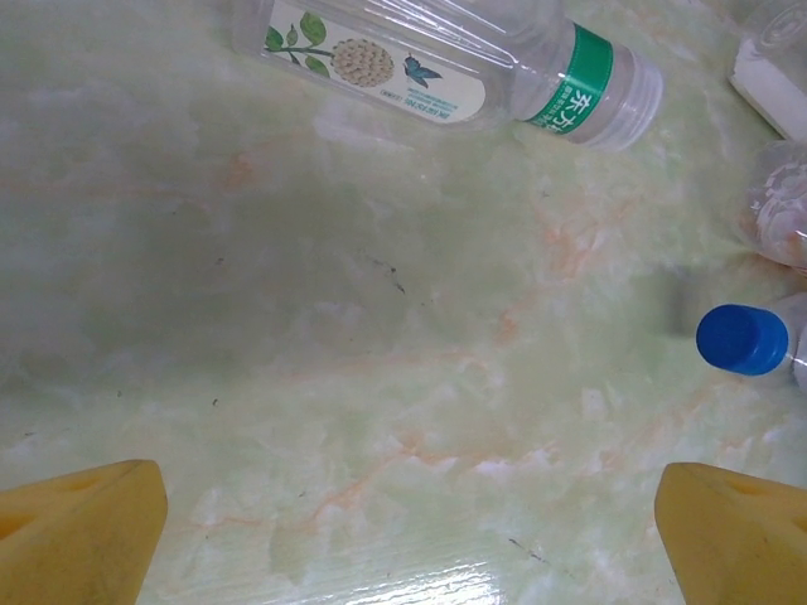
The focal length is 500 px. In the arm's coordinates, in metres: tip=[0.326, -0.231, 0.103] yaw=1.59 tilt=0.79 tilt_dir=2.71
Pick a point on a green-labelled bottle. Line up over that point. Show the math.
Green-labelled bottle: pixel (441, 64)
Going straight down, the gripper lands at: (310, 428)
Gap right in the image ≈ 0.027 m
Gap up in the image ≈ 0.118 m
Image right, in the arm's axes = (cos(yaw), sin(yaw)) = (cos(1.59), sin(1.59)) = (-0.019, 1.000)
Image up, in the arm's axes = (-sin(yaw), cos(yaw)) = (-1.000, -0.019)
Move = gap right · image right + gap up · image up = 0.027 · (-0.019, 1.000) + 0.118 · (-1.000, -0.019) = (-0.119, 0.025) m
New position = tip + move = (0.326, -0.231) + (-0.119, 0.025) = (0.207, -0.206) m
Length of the move = √((-0.119)² + 0.025²) = 0.122 m
Lined up to begin with (within 0.02 m)? 0.122 ≥ 0.02, so no
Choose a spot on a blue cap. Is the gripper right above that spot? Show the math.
Blue cap: pixel (743, 342)
Going straight down, the gripper lands at: (310, 428)
Gap right in the image ≈ 0.174 m
Gap up in the image ≈ 0.035 m
Image right, in the arm's axes = (cos(yaw), sin(yaw)) = (cos(1.59), sin(1.59)) = (-0.019, 1.000)
Image up, in the arm's axes = (-sin(yaw), cos(yaw)) = (-1.000, -0.019)
Move = gap right · image right + gap up · image up = 0.174 · (-0.019, 1.000) + 0.035 · (-1.000, -0.019) = (-0.038, 0.173) m
New position = tip + move = (0.326, -0.231) + (-0.038, 0.173) = (0.288, -0.058) m
Length of the move = √((-0.038)² + 0.173²) = 0.177 m
Lined up (within 0.02 m)? 0.177 ≥ 0.02, so no
